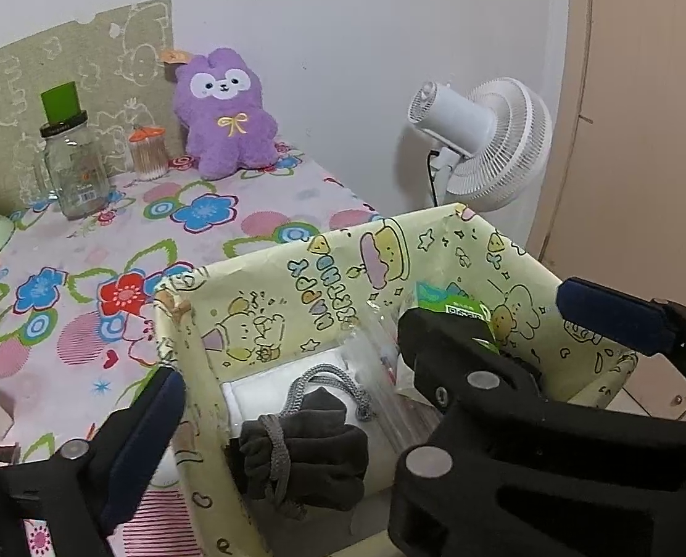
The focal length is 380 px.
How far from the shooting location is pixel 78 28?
377 millimetres

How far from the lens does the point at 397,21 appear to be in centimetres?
63.1

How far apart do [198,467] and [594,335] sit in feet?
0.59

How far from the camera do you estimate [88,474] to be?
0.199 ft

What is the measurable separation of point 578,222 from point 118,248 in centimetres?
119.7

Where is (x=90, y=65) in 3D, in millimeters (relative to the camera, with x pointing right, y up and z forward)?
(-386, 333, 424)

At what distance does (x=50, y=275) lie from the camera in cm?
33.1

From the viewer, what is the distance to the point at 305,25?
1.844ft

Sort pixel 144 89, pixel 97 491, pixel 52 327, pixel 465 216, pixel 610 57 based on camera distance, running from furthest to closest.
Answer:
pixel 610 57 → pixel 144 89 → pixel 52 327 → pixel 465 216 → pixel 97 491

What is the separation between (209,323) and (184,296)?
2.2 cm

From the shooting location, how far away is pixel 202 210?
42.9cm

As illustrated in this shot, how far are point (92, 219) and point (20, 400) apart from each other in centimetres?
29.3

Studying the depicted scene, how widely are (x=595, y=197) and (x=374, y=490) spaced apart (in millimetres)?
1116

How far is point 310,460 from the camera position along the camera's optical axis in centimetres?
14.6

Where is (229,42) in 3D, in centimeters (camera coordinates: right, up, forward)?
(-18.1, 39.0, 52.0)

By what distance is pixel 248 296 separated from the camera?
0.19 m

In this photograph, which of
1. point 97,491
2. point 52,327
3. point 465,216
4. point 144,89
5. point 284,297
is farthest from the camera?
point 144,89

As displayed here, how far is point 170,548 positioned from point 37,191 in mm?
612

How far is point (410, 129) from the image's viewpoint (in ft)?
2.63

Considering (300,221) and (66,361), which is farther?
(300,221)

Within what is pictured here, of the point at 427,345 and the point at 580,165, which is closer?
the point at 427,345

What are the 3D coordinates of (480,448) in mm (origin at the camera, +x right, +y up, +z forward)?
(25, -30, 60)
